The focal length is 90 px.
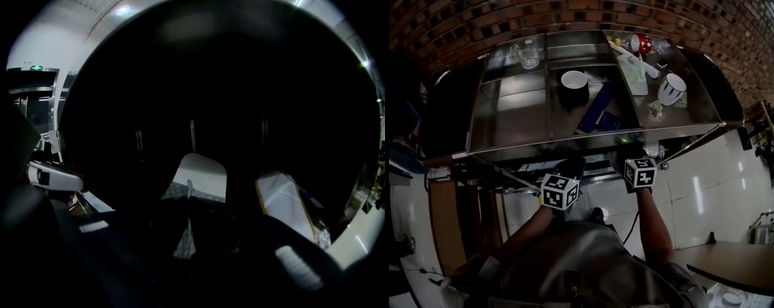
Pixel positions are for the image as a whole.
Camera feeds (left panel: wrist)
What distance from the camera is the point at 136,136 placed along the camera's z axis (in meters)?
0.534

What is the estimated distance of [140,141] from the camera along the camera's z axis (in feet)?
1.777

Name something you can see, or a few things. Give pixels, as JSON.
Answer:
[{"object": "white slipper", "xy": [200, 174]}]
